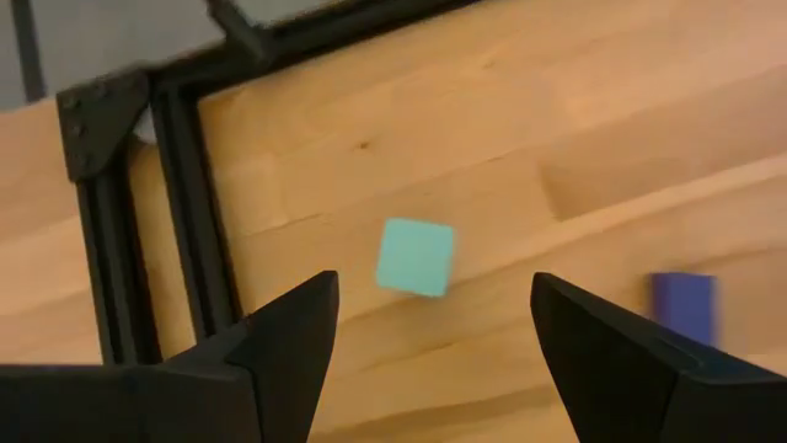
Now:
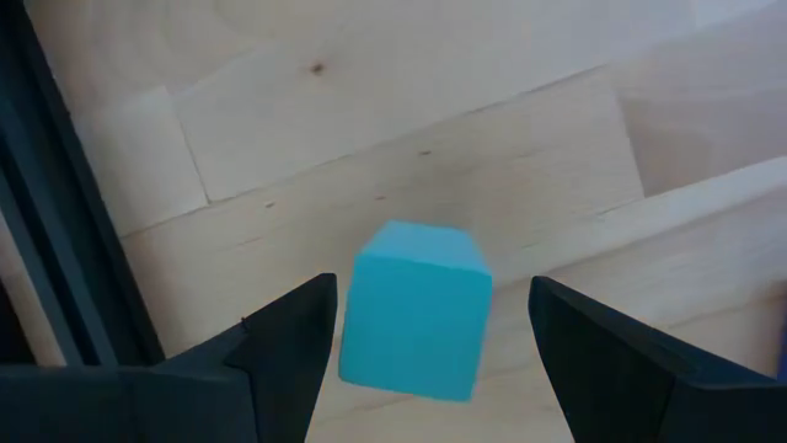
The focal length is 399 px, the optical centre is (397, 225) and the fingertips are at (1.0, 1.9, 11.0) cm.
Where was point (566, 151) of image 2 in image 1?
[507, 194]
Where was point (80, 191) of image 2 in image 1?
[213, 210]
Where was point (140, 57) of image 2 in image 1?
[260, 137]
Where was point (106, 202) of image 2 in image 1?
[225, 218]
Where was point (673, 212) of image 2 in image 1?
[574, 231]
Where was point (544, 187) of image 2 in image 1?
[494, 215]
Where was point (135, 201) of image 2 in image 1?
[244, 218]
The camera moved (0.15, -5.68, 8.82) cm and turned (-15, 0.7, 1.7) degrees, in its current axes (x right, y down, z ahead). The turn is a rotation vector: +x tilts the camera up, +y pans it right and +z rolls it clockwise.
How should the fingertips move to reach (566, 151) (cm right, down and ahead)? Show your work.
Same point in image 1: (507, 194)
Lens distortion: small
With the camera's turn undone = (507, 194) rotated by (15, -0.7, -1.7) degrees = (505, 81)
Disparity in y = 81 − 151 = -70 px
Pixels from centre = 81 − 225 = -144 px
Depth = (focal length × move down − pixels from centre × move ahead) ÷ disparity = (399 × (-5.68) − (-144) × 8.82) ÷ (-70) = (-2266.32 − (-1270.08)) ÷ (-70) = -996.24 ÷ (-70) = 14.2 cm
Right of the camera = (x − centre x) × depth ÷ focal length = (566 − 397) × 14.2 ÷ 399 = 6.0 cm
Down from the camera = (y − centre y) × depth ÷ focal length = (151 − 225) × 14.2 ÷ 399 = -2.6 cm
Offset = (right, down, depth) − fingertips = (6.0, -2.6, 14.2) − (1.0, 1.9, 11.0) = (5.0, -4.5, 3.2) cm
Between the fingers? no
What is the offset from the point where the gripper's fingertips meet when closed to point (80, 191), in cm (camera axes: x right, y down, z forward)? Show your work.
Same point in image 1: (213, 210)
Lens distortion: small
With the camera's turn undone = (213, 210) rotated by (15, -0.7, -1.7) degrees = (197, 107)
Disparity in x = 197 − 80 = 117 px
Pixels from centre = 197 − 397 = -200 px
Depth = (focal length × move right − pixels from centre × move ahead) ÷ disparity = (399 × 0.15 − (-200) × 8.82) ÷ 117 = (59.85 − (-1764)) ÷ 117 = 1823.85 ÷ 117 = 15.6 cm
Right of the camera ≈ -12.6 cm
Down from the camera ≈ -1.3 cm
Offset = (right, down, depth) − fingertips = (-12.6, -1.3, 15.6) − (1.0, 1.9, 11.0) = (-13.6, -3.2, 4.6) cm
Between the fingers? no
